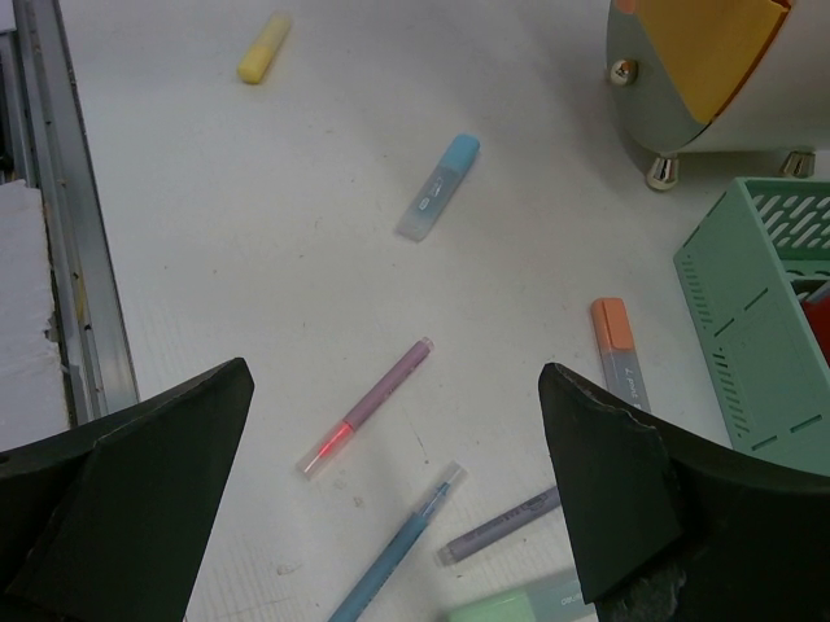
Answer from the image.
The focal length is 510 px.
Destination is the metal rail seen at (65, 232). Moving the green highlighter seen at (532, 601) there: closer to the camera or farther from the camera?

farther

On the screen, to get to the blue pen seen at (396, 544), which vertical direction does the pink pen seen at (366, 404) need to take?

down

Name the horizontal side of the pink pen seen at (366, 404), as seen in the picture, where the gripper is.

right

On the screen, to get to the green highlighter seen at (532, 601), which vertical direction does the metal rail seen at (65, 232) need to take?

down

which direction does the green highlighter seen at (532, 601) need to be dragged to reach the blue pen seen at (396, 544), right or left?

left

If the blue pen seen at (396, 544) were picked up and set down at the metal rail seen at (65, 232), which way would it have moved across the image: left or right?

left

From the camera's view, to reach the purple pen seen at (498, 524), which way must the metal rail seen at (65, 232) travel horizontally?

right

